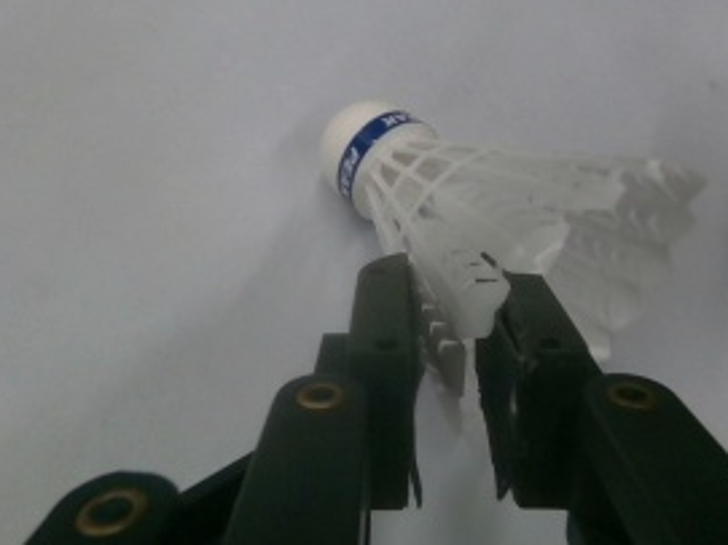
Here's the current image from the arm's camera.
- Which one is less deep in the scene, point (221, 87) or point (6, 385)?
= point (6, 385)
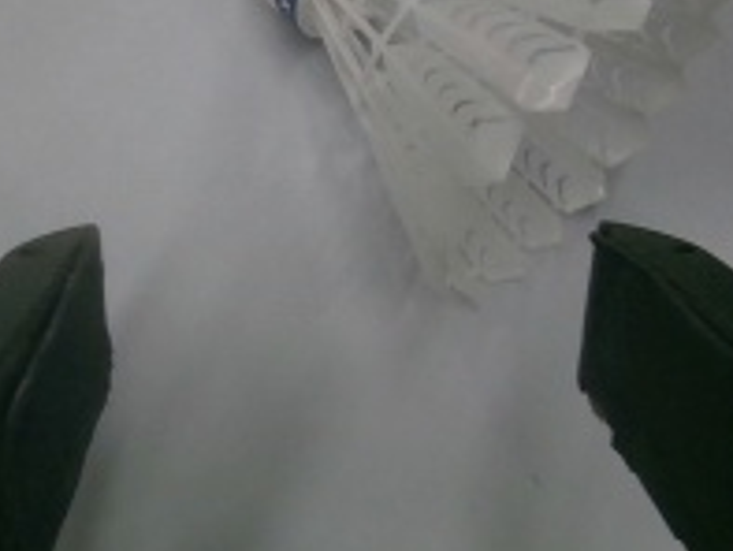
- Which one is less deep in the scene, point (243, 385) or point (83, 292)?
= point (83, 292)
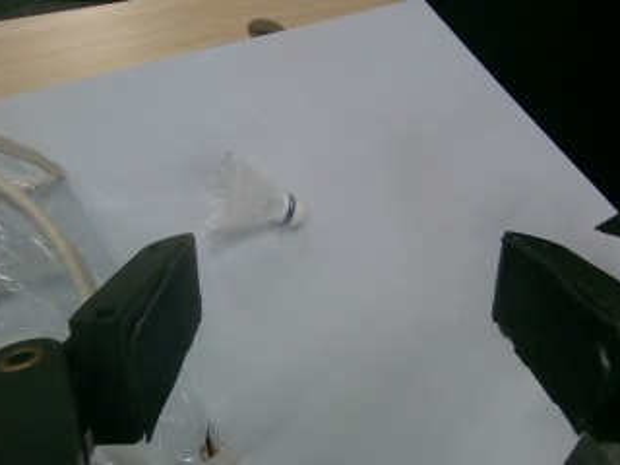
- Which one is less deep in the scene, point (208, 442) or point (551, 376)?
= point (551, 376)
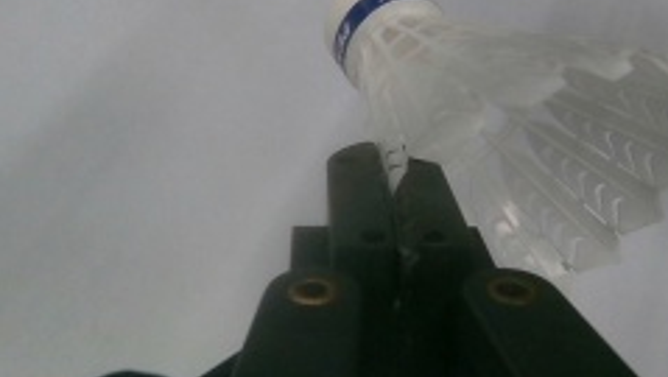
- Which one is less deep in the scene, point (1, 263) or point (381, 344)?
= point (381, 344)
